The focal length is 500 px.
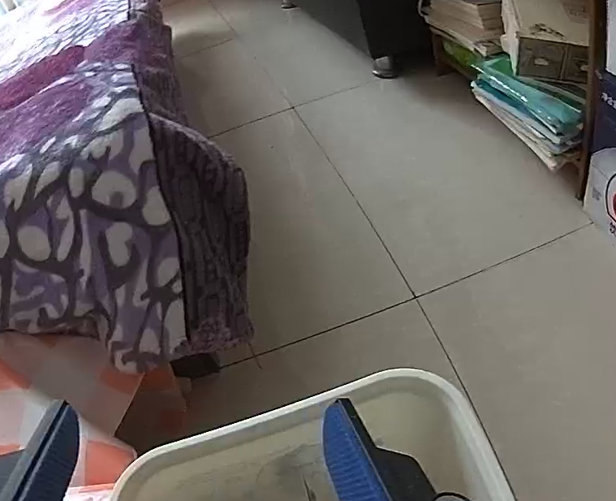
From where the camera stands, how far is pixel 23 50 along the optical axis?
0.767 meters

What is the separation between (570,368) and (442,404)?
360 mm

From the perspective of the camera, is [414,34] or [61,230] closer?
[61,230]

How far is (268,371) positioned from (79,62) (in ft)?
1.576

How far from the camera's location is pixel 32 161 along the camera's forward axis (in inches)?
16.21

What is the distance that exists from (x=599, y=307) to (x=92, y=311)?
613mm

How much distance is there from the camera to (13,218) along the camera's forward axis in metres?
0.396

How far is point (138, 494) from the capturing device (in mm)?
273

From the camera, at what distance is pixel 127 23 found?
0.686 meters

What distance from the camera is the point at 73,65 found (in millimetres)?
580

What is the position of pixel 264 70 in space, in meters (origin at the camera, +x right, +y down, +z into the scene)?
(-0.099, -0.478, 1.269)

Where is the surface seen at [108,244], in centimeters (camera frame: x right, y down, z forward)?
(-16.7, -0.7, 39.9)

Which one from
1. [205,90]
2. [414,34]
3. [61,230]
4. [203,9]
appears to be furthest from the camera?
[203,9]

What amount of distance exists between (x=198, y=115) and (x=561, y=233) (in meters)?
0.852

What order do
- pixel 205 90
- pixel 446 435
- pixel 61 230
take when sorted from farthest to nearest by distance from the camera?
1. pixel 205 90
2. pixel 61 230
3. pixel 446 435

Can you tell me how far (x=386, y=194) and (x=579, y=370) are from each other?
41.7 centimetres

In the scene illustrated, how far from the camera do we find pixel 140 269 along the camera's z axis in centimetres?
41.3

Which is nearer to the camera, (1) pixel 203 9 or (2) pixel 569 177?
(2) pixel 569 177

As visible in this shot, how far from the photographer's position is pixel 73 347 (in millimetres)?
463

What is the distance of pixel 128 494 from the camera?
26.7cm

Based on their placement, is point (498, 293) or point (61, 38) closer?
point (498, 293)

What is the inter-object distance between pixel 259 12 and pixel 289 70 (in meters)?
0.578

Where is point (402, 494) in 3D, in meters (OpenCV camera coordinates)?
(0.018, 0.042, 0.080)
